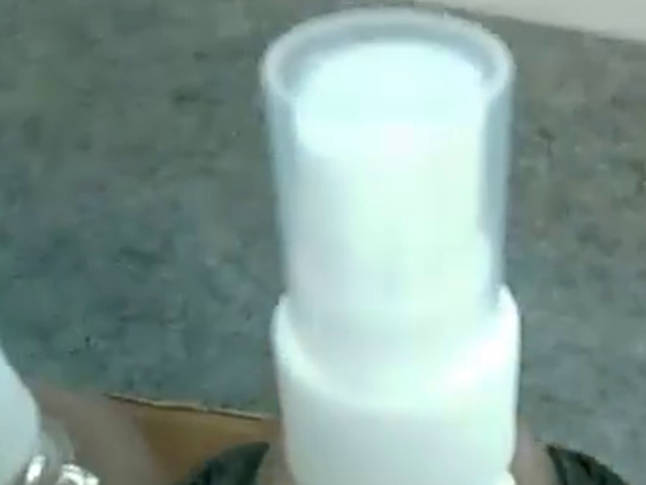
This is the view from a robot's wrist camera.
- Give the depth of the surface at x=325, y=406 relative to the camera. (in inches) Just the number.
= 3.5
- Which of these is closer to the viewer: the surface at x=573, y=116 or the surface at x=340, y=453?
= surface at x=340, y=453
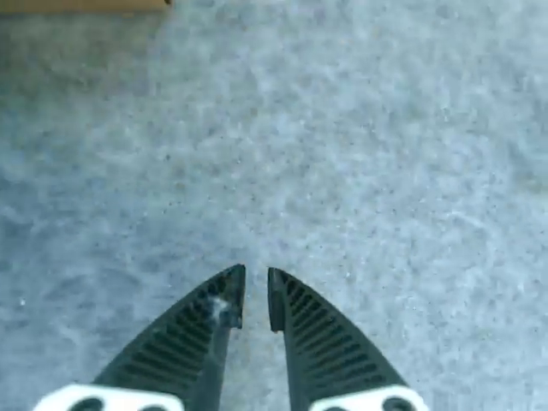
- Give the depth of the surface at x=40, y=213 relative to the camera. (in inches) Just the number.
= 4.7
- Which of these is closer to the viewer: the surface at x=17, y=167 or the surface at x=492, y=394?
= surface at x=17, y=167
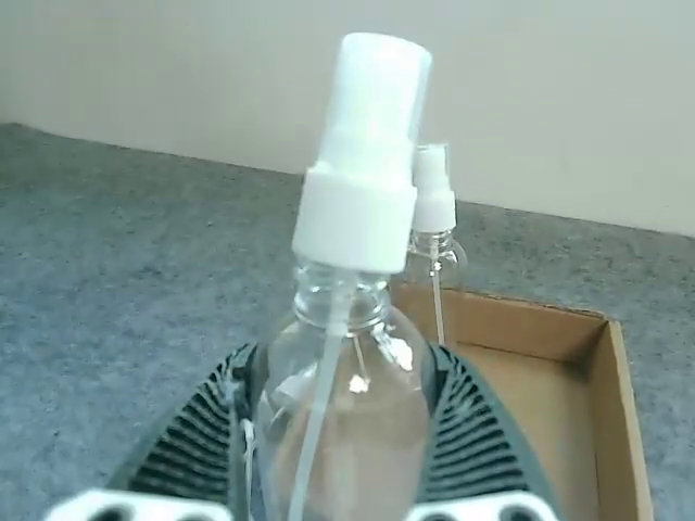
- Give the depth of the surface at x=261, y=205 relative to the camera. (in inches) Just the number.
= 18.8
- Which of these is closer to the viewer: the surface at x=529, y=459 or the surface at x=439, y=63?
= surface at x=529, y=459
